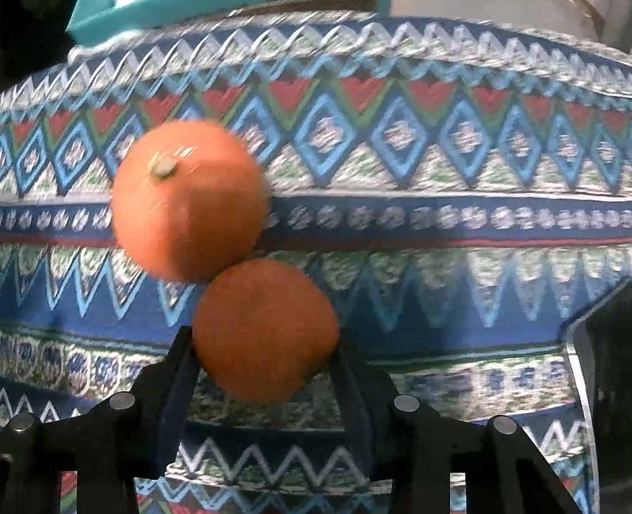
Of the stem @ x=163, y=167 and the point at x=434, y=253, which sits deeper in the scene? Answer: point at x=434, y=253
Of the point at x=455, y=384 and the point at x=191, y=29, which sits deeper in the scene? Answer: point at x=191, y=29
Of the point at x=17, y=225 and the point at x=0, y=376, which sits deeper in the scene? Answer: point at x=17, y=225
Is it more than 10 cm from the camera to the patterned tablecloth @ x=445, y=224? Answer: Yep
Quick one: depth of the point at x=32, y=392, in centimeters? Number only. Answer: 12.4
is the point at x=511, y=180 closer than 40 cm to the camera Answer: Yep
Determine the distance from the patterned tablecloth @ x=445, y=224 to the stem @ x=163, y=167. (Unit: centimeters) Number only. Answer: 12.2
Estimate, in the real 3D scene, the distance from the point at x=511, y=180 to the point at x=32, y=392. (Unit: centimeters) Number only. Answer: 27.2
